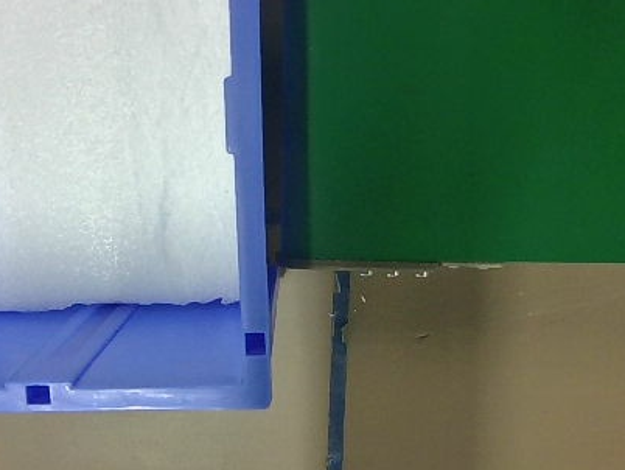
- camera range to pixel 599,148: 36 cm
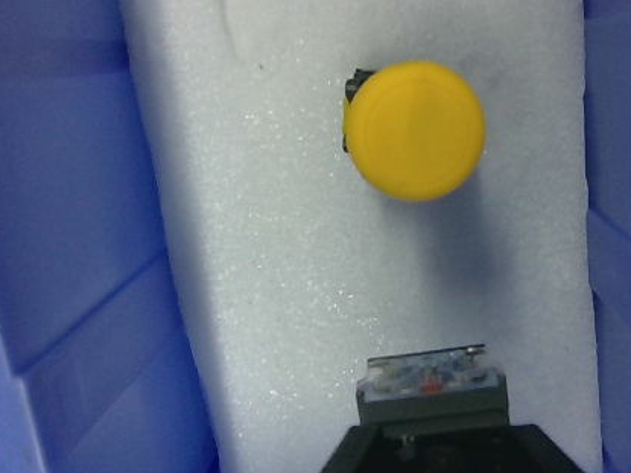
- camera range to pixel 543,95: 26 cm
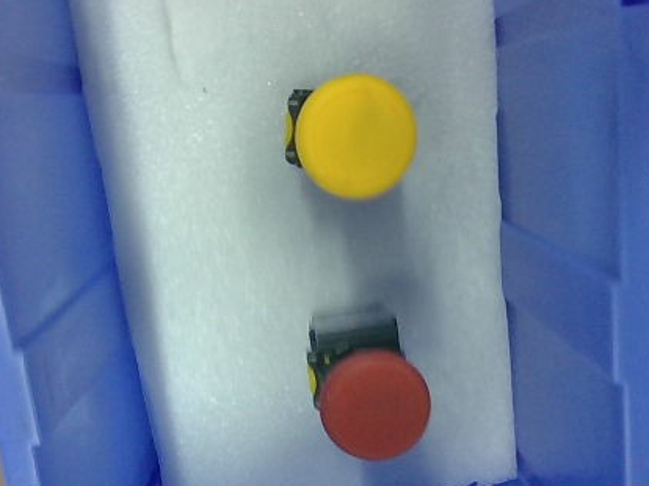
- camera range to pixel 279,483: 33 cm
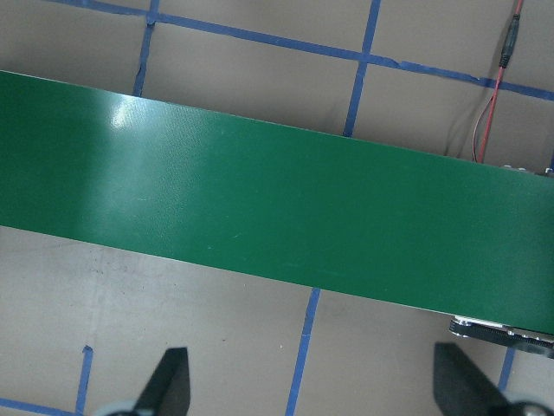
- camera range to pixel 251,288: 47 cm
